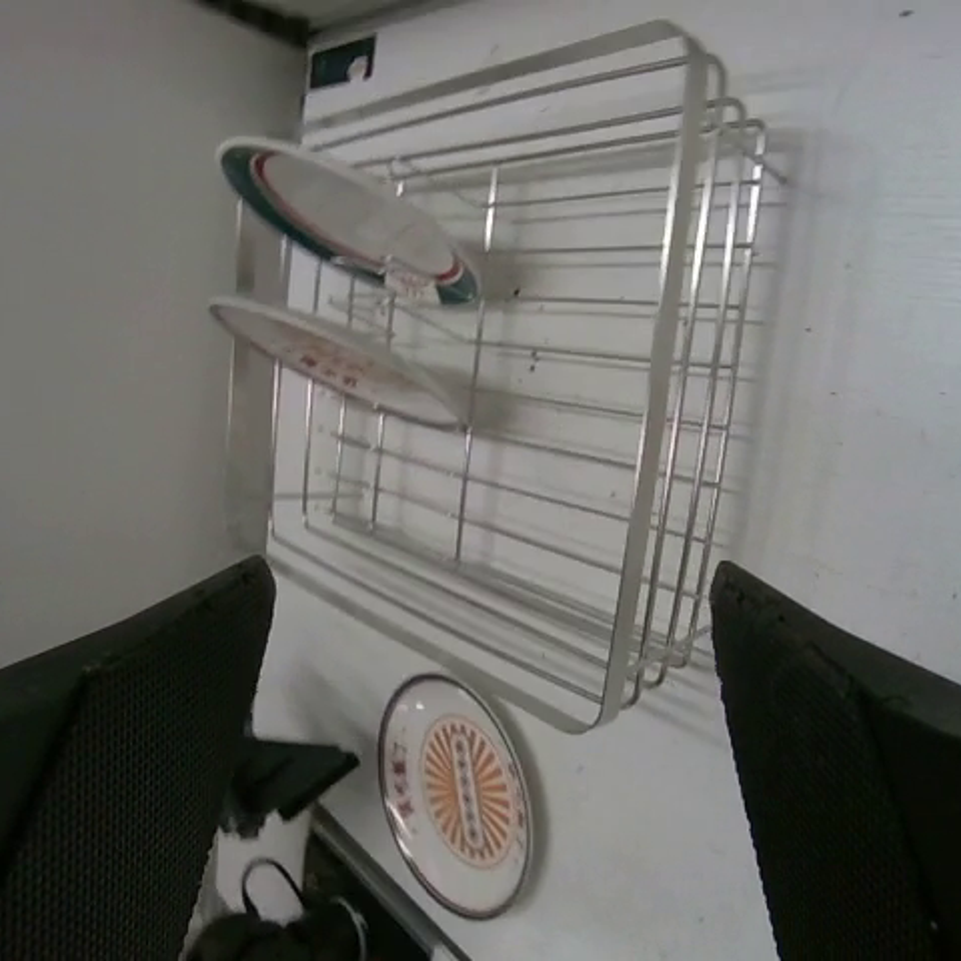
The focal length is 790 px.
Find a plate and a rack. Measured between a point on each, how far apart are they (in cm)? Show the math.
Plate: pixel (453, 789), depth ≈ 59.0 cm
Rack: pixel (529, 549), depth ≈ 53.0 cm
Difference across the image ≈ 19.4 cm
Depth difference = 59.0 - 53.0 = 6.0 cm
Total distance = √(difference across the image² + depth difference²) = √(19.4² + 6.0²) = 20.3 cm
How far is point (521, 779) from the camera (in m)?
0.54
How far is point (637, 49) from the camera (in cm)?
44.7
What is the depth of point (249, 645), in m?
0.14
